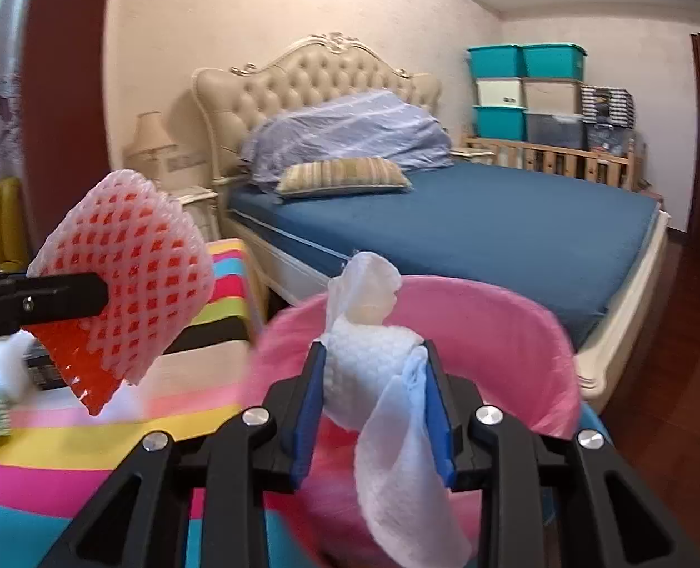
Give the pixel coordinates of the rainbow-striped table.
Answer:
(69, 453)

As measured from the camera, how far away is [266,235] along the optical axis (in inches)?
58.58

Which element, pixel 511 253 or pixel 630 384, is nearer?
pixel 511 253

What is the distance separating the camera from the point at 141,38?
138.7 cm

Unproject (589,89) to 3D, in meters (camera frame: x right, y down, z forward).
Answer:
(1.903, -1.557, 1.915)

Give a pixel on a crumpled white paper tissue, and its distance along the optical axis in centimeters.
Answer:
[375, 375], 11.9 centimeters

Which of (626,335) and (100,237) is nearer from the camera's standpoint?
(100,237)

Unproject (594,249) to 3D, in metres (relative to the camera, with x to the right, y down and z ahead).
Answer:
(0.643, -0.086, 0.738)

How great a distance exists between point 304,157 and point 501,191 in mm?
986

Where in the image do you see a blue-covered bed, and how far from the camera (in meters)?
(474, 231), 0.902 meters

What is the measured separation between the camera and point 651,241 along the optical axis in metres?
0.97

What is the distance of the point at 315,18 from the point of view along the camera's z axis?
6.373ft

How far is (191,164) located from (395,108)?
131.2cm

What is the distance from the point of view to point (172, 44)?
1516 millimetres

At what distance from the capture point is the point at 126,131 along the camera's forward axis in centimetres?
156.5

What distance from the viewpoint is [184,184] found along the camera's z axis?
74.58 inches

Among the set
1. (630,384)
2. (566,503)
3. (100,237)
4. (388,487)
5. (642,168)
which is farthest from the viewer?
(642,168)

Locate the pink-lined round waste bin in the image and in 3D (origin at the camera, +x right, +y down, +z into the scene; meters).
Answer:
(513, 325), at (0.130, 0.035, 0.253)

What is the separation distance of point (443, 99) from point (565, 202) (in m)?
2.16

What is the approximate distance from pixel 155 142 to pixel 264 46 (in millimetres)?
989

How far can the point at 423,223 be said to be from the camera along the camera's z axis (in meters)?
0.99
